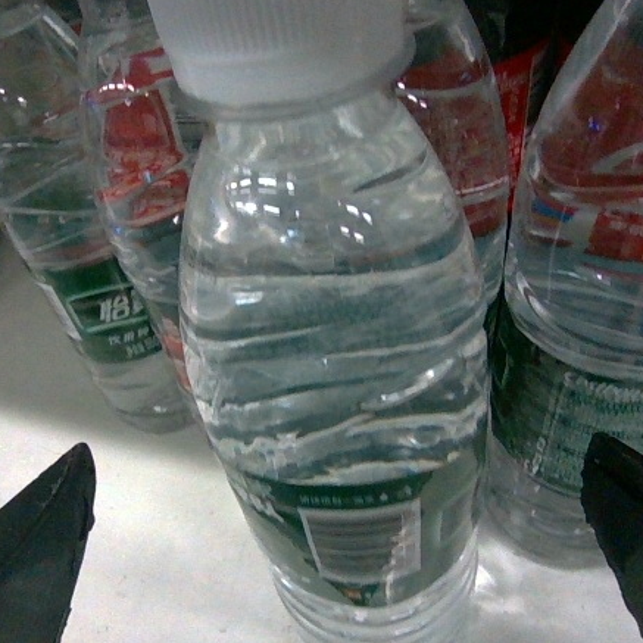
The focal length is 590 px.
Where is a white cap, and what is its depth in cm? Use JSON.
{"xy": [256, 33], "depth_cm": 6.3}
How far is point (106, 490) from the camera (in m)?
0.286
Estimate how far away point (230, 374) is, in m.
0.095
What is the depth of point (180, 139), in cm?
16.2
